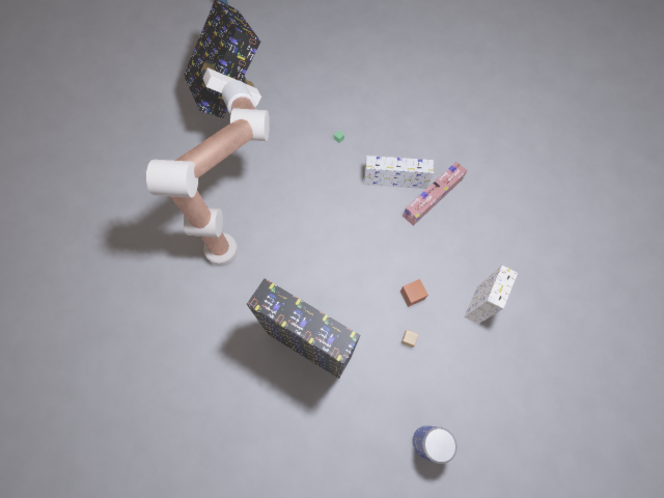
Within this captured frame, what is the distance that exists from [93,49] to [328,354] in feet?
4.104

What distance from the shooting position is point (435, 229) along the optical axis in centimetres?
113.7

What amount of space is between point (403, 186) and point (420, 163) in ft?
0.287

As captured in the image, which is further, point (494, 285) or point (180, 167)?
point (494, 285)

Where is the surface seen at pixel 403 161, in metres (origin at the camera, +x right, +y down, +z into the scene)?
(0.183, -0.226, 1.115)

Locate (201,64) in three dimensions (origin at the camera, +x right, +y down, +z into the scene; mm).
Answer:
(-317, -448, 1052)

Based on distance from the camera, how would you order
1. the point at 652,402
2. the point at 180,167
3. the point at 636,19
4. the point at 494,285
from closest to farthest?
the point at 180,167
the point at 494,285
the point at 652,402
the point at 636,19

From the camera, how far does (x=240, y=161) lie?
3.958 ft

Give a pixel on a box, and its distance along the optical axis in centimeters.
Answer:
(434, 193), 112.0 centimeters

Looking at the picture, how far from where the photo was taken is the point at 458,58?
1348 millimetres

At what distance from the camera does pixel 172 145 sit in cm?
122.2

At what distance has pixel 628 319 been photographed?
3.468ft

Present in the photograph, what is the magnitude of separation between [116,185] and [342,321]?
0.715 meters

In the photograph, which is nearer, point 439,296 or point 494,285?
point 494,285

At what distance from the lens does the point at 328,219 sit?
3.756 ft

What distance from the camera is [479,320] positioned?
1018 millimetres

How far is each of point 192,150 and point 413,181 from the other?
1.959 feet

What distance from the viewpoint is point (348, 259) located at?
3.624 feet
